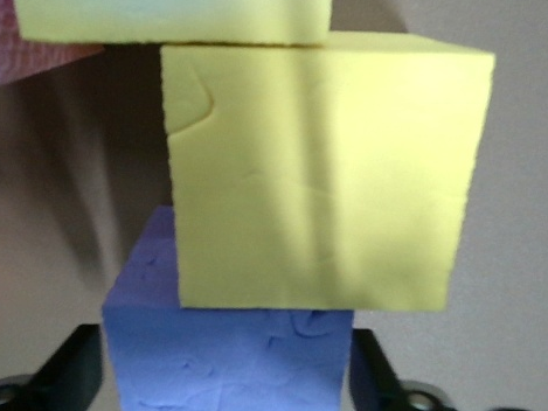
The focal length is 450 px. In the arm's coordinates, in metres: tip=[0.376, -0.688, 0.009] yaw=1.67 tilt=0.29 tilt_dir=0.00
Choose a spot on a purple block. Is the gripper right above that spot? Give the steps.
Purple block: pixel (229, 377)
Where the gripper would land: (226, 354)
Error right in the picture: about 0.005 m
Error up in the picture: about 0.029 m (measured parallel to the ground, though from here the point appears below the landing spot)
Picture right, in the arm's axes = (cos(yaw), sin(yaw)) = (cos(1.67), sin(1.67)) = (-0.099, 0.995)
Picture up, in the arm's axes = (-sin(yaw), cos(yaw)) = (-0.995, -0.099)
Move = error right * picture right + error up * picture up = 0.005 * (-0.099, 0.995) + 0.029 * (-0.995, -0.099) = (-0.029, 0.002) m
Target = tip + move = (0.376, -0.688) + (-0.029, 0.002) = (0.347, -0.686) m
Distance to move = sqrt((-0.029)^2 + 0.002^2) = 0.029 m
Lined up (within 0.02 m)? 0.029 >= 0.02, so no
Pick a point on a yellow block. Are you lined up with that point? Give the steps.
Yellow block: pixel (321, 180)
Where the gripper would land: (226, 354)
Error right in the picture: about 0.027 m
Error up in the picture: about 0.085 m
Picture right, in the arm's axes = (cos(yaw), sin(yaw)) = (cos(1.67), sin(1.67)) = (-0.099, 0.995)
Picture up, in the arm's axes = (-sin(yaw), cos(yaw)) = (-0.995, -0.099)
Move = error right * picture right + error up * picture up = 0.027 * (-0.099, 0.995) + 0.085 * (-0.995, -0.099) = (-0.087, 0.018) m
Target = tip + move = (0.376, -0.688) + (-0.087, 0.018) = (0.289, -0.670) m
Distance to move = sqrt((-0.087)^2 + 0.018^2) = 0.089 m
Lined up (within 0.02 m)? 0.089 >= 0.02, so no
